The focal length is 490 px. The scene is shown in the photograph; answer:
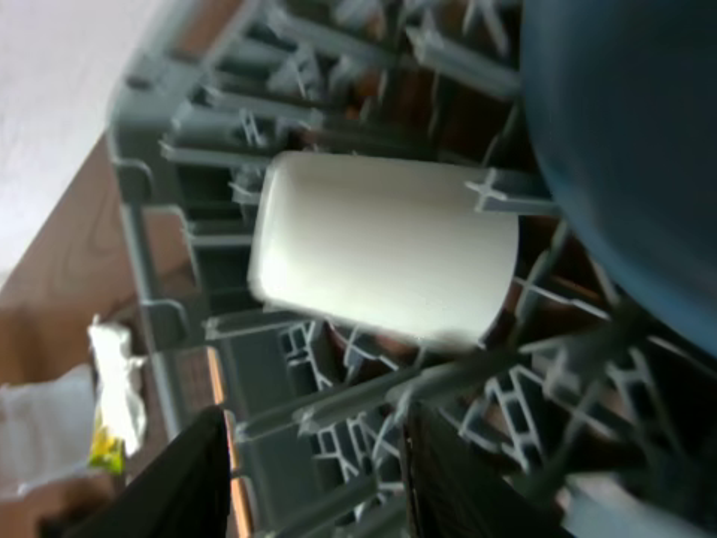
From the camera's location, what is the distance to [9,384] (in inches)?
37.15

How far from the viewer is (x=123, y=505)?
2.26 inches

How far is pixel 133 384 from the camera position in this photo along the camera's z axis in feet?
1.635

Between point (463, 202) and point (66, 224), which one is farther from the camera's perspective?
point (66, 224)

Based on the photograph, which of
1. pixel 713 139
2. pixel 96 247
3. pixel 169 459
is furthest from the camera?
pixel 96 247

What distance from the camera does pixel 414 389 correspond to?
177 millimetres

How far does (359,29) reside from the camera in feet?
0.899

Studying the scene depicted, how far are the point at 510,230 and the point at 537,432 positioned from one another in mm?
101

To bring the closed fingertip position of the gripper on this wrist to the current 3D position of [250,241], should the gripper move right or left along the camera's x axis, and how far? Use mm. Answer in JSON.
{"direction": "left", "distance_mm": 54}

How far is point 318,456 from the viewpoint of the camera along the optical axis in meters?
0.312

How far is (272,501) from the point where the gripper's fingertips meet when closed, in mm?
229

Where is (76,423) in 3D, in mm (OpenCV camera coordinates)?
(-380, 209, 615)

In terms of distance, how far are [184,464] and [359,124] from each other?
0.160 meters

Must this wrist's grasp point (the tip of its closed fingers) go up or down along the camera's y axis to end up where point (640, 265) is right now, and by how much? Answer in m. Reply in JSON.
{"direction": "up", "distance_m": 0.035}

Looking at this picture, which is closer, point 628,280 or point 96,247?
point 628,280

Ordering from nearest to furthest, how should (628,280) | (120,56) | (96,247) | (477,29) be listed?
(628,280), (477,29), (120,56), (96,247)

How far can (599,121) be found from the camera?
0.413 feet

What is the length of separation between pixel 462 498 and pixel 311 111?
24.6 centimetres

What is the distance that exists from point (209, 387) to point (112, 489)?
43.4 cm

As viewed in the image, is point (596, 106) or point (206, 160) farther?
point (206, 160)

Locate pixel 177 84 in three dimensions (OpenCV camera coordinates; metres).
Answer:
(-0.114, -0.116, 0.293)

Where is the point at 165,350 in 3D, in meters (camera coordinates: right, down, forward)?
(-0.116, 0.049, 0.280)

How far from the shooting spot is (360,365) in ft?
0.938

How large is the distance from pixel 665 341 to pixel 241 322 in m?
0.186

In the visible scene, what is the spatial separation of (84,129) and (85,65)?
0.377 feet

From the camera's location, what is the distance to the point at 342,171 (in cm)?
16.9

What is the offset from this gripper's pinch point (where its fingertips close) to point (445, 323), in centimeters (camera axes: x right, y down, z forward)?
(4.0, -1.5, 7.9)
